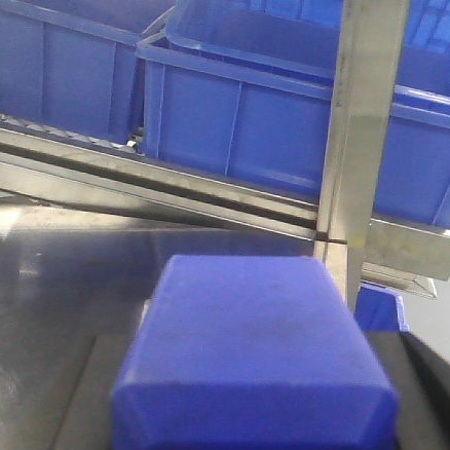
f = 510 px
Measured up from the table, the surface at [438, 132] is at 13.1 cm.
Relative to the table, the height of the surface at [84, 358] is 25.4 cm.
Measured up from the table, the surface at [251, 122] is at 12.0 cm.
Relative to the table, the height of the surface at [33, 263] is 0.0 cm.
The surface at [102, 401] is 25.6 cm above the table.
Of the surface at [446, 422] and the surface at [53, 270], the surface at [446, 422] is higher.
